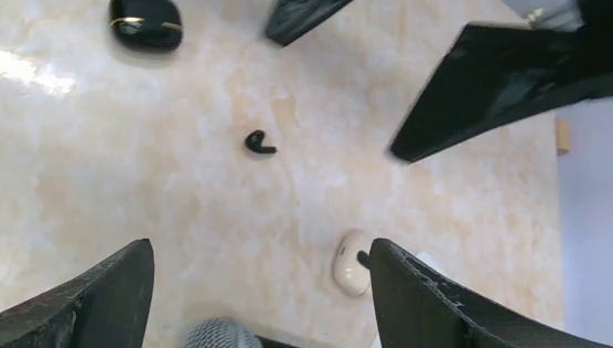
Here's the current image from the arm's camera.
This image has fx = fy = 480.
- Compared with the surface at 386,85, is the surface at 302,249 farther from the camera? Format: JSON
- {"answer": false}
- What's the distance to the surface at 162,50 from the camera position? (in m) A rough figure will do. Format: JSON
- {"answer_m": 0.35}
- The surface at 9,191 is how far from the camera? (in m) A rough figure will do. Format: JSON
- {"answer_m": 0.28}
- Between the surface at 117,196 and the surface at 519,215, which is at greater depth? Format: JSON
- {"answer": "surface at 519,215"}
- distance from camera to the surface at 361,0? (in m) A rough figure will do. Format: JSON
- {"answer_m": 0.52}
